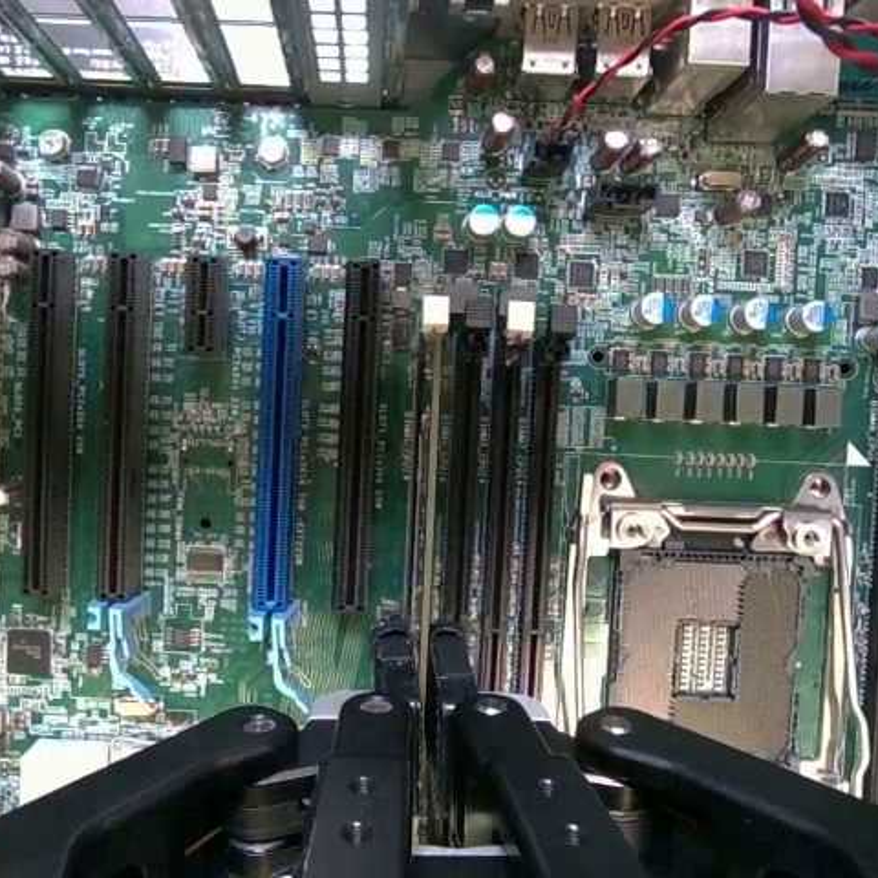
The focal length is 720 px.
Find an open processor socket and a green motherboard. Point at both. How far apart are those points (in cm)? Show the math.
Open processor socket: pixel (717, 631), depth ~ 19.2 cm
Green motherboard: pixel (185, 496), depth ~ 19.5 cm
Offset in the image plane ~ 14.8 cm
Depth offset = 19.5 - 19.2 = 0.3 cm
Total distance = sqrt(offset in the image plane**2 + depth offset**2) = sqrt(14.8**2 + 0.3**2) = 14.8 cm
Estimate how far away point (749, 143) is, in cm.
19.0
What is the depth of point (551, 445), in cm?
18.9
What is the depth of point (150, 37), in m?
0.164
